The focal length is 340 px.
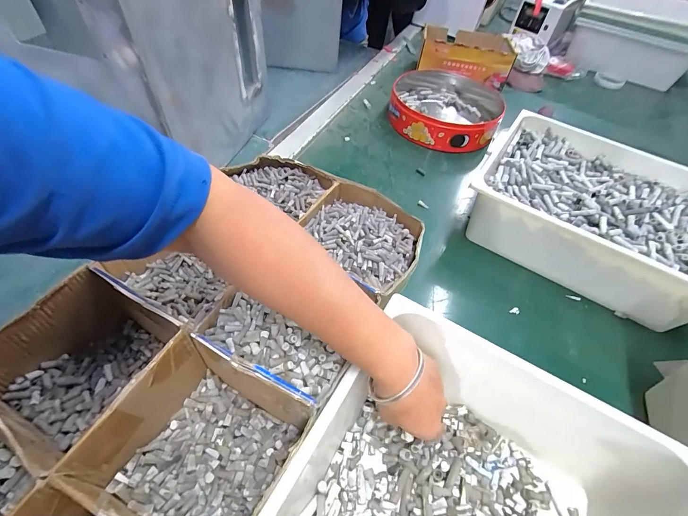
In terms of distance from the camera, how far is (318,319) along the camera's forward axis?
259 millimetres

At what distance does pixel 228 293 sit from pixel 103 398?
0.533 feet

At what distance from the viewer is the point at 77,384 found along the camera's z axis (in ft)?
1.075

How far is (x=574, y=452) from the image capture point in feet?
1.081

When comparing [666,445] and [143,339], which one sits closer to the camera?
[666,445]

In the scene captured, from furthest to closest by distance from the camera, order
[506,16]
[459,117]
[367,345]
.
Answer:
[506,16] → [459,117] → [367,345]

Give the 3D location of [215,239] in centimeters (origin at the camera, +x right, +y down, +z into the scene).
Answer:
(-8.5, -1.2, 22.7)

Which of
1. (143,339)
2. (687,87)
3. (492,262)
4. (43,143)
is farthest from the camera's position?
(687,87)

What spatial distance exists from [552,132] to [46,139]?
674 mm

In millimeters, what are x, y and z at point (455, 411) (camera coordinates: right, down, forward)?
(121, 167, 371)

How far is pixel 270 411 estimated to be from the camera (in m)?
0.353

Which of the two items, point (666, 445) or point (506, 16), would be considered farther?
point (506, 16)

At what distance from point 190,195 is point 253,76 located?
52.8 centimetres

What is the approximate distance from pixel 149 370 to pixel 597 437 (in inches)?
15.37

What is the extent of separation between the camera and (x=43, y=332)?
1.031ft

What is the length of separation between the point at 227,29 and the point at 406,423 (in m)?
0.577

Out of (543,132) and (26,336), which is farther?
(543,132)

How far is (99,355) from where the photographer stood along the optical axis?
363 millimetres

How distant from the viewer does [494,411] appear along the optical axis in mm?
358

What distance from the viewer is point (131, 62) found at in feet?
1.288

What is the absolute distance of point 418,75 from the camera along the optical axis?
2.639 ft

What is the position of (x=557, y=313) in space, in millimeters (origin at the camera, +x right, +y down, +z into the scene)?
(300, 79, 479)

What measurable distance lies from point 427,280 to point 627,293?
10.26 inches
